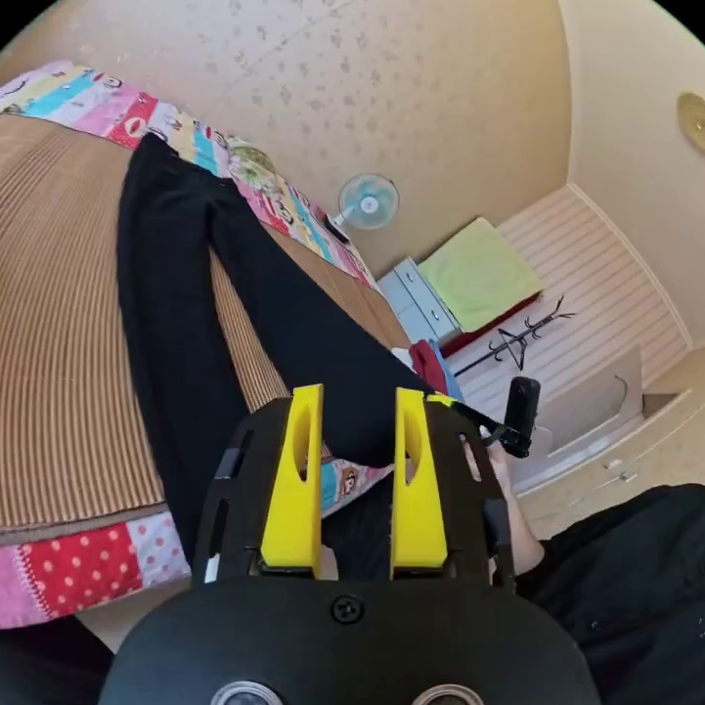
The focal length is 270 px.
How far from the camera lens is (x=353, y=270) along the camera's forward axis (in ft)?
5.46

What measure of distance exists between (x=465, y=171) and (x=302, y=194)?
1.42 meters

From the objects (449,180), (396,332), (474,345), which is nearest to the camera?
(396,332)

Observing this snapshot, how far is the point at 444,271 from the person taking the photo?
2759 mm

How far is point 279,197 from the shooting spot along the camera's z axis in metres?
1.37

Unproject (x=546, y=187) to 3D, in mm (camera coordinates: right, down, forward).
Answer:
(2150, -1975, 2410)

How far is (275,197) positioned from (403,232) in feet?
4.93

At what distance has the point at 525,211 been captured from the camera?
2646mm

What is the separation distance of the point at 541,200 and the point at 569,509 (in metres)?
3.19

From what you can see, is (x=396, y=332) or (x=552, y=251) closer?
(x=396, y=332)

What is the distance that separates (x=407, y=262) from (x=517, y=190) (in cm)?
147.9

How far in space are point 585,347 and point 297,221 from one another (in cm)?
277.1

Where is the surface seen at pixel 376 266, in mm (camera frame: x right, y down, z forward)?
(244, -888, 2790)

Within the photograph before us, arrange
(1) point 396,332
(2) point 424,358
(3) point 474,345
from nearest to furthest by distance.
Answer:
(2) point 424,358
(1) point 396,332
(3) point 474,345

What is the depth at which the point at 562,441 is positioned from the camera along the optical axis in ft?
7.62

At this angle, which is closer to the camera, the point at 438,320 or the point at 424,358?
the point at 424,358

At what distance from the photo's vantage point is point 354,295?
1384 mm

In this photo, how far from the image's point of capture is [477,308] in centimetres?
258.4

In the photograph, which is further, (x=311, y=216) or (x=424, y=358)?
(x=311, y=216)

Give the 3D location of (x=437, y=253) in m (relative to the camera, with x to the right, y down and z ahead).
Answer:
(0.894, -1.077, 2.820)

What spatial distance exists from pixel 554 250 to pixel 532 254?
26.5cm

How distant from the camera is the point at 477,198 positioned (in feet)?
7.76

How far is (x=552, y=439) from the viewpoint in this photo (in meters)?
2.32
